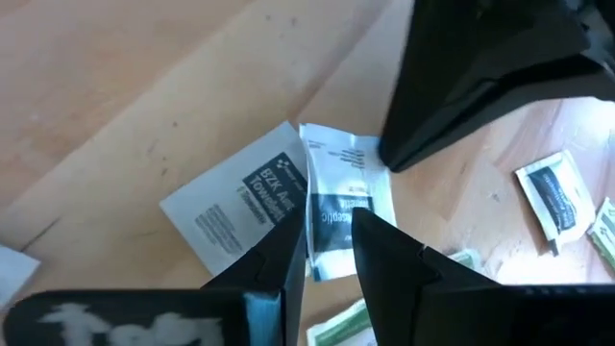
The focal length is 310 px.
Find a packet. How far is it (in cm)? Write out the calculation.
Pixel: (553, 186)
Opposite edges: (541, 160), (578, 238)
Span in pixels = √((578 - 541)² + (238 - 160)²) = 86 px
Physical span ≈ 4.9 cm
Distance from the camera = focal length × physical span / span in pixels = 310 × 4.9 / 86 = 17.7 cm
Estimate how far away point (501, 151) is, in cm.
17.3
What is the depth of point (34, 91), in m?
0.10
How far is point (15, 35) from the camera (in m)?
0.10
